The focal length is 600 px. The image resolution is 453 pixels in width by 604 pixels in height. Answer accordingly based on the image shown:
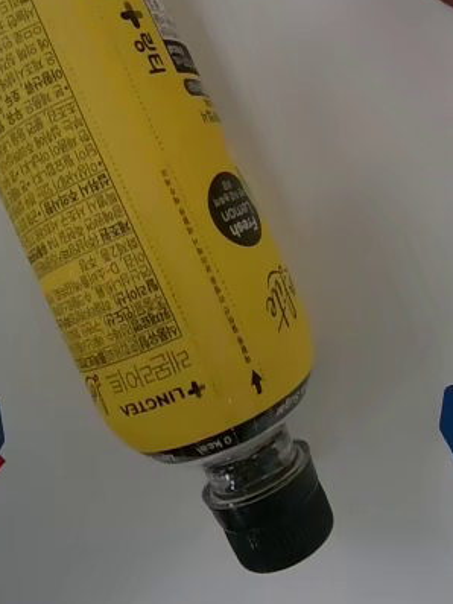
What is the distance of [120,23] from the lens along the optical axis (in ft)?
0.442

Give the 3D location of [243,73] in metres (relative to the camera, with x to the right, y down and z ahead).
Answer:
(0.006, -0.074, 0.186)

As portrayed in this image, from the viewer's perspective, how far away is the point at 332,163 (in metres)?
0.187

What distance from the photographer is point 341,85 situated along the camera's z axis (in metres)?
0.183

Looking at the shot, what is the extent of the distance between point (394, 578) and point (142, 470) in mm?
91

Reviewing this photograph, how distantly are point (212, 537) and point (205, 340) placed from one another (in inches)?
4.10

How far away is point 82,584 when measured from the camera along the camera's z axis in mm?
222

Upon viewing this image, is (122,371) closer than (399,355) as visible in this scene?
Yes

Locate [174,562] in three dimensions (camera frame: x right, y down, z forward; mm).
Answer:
(-18, 89, 216)

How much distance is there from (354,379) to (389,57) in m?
0.104

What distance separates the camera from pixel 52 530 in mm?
220

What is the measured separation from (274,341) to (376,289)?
6.2 centimetres

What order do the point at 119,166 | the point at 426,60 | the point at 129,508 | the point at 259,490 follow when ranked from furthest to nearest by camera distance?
the point at 129,508 > the point at 426,60 > the point at 259,490 > the point at 119,166

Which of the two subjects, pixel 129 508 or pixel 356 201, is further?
pixel 129 508

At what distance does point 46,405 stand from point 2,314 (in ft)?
0.116

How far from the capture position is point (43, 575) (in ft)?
0.733

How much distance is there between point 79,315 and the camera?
143mm

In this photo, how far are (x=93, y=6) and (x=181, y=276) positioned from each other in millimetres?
66

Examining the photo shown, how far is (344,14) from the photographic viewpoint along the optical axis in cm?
17.9

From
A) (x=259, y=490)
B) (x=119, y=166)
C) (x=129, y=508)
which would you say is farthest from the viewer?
(x=129, y=508)

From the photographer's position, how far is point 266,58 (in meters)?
0.184

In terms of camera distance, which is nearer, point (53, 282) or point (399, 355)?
point (53, 282)

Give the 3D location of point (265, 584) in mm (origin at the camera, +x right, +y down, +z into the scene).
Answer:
(13, 96, 213)
